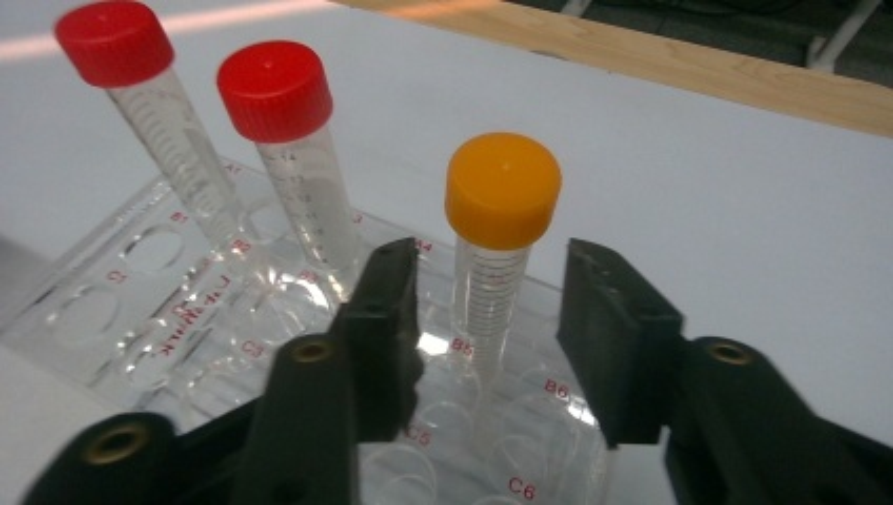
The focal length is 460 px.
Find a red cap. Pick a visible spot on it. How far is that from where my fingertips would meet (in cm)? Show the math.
Where the fingertips would meet: at (482, 278), depth ≈ 11.2 cm
Red cap: at (270, 76), depth ≈ 8.8 cm
Forward = object depth - fingertip depth = 8.8 - 11.2 = -2.4 cm
Right of the fingertips ≈ -4.2 cm
Down from the fingertips ≈ -4.0 cm
Straight-line distance = √(forward² + right² + down²) = √((-2.4)² + (-4.2)² + (-4.0)²) = 6.3 cm
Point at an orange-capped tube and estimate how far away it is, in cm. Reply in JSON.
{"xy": [504, 173], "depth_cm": 8.1}
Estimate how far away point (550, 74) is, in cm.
30.2
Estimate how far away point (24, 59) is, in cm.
31.1
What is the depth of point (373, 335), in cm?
7.2
